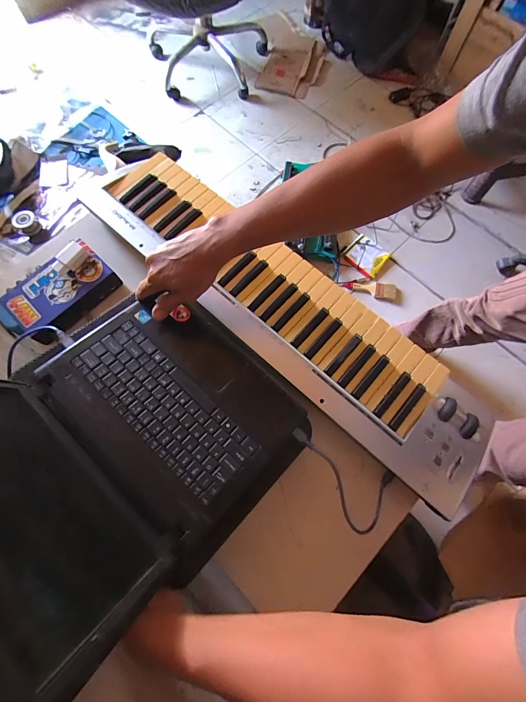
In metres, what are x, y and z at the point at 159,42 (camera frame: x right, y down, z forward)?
(-0.516, -1.537, 1.561)

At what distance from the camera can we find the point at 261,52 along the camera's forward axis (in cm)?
163.6

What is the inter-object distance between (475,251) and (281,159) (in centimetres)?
94.2

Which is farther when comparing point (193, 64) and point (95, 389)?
point (193, 64)

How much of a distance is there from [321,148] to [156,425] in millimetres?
1555

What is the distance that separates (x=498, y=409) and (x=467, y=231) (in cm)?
71.3

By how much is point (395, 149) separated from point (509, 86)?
0.311 feet

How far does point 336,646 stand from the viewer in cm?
25.2

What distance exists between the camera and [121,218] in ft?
1.820

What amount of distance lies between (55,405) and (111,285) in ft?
0.853

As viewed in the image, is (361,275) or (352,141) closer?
(361,275)

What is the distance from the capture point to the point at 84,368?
0.413 meters

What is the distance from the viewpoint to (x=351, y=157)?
1.096ft

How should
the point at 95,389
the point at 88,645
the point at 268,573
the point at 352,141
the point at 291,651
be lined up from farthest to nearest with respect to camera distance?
1. the point at 352,141
2. the point at 268,573
3. the point at 95,389
4. the point at 291,651
5. the point at 88,645

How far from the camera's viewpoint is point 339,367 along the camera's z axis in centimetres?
48.8

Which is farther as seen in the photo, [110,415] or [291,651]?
[110,415]

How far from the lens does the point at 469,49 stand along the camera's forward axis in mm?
1433

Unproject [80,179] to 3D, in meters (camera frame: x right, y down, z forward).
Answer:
(-0.490, -0.459, 0.839)

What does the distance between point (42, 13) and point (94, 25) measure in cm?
26.7

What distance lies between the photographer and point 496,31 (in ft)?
4.316

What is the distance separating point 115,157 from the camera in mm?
803

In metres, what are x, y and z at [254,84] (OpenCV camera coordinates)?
(-0.040, -1.305, 1.535)

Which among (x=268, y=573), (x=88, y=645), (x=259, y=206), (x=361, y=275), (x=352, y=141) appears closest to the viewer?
(x=88, y=645)
